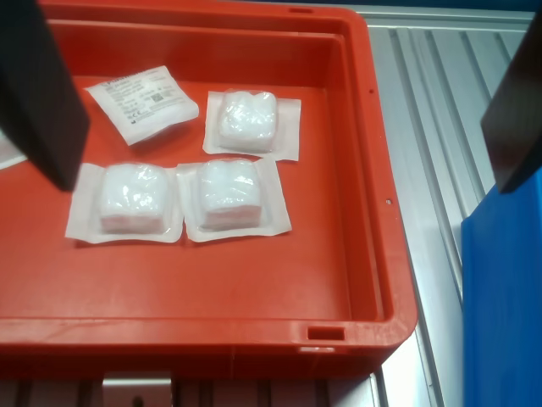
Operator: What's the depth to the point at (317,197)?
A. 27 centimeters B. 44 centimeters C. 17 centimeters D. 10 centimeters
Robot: B. 44 centimeters
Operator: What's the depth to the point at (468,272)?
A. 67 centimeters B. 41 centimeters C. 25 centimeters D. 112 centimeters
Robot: B. 41 centimeters
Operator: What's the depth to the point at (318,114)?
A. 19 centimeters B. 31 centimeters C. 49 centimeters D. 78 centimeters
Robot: C. 49 centimeters
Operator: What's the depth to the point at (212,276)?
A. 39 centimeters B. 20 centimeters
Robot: A. 39 centimeters
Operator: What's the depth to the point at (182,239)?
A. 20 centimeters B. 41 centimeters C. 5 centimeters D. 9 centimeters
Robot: B. 41 centimeters
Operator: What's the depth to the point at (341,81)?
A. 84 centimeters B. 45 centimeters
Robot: B. 45 centimeters
